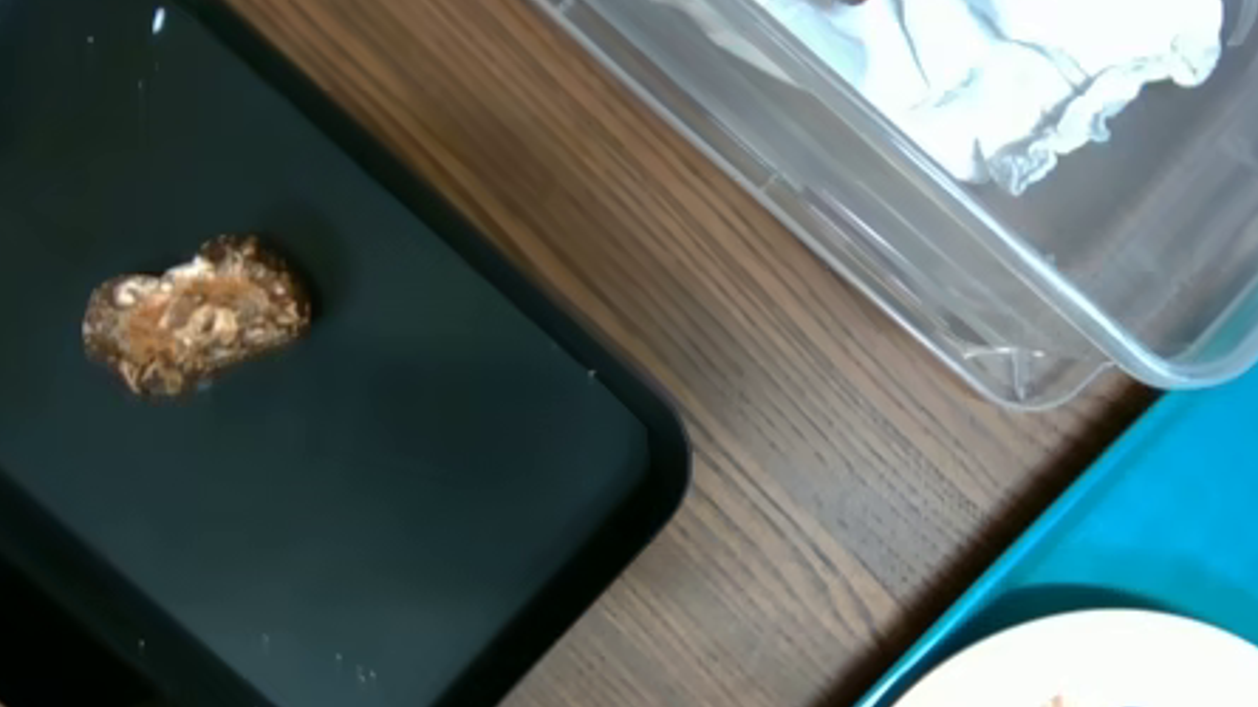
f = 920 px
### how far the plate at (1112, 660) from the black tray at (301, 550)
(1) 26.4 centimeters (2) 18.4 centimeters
(1) 26.4 centimeters

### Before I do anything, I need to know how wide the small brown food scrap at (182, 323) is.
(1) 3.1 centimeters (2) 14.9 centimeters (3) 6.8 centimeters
(1) 3.1 centimeters

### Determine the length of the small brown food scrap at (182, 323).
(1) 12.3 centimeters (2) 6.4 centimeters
(2) 6.4 centimeters

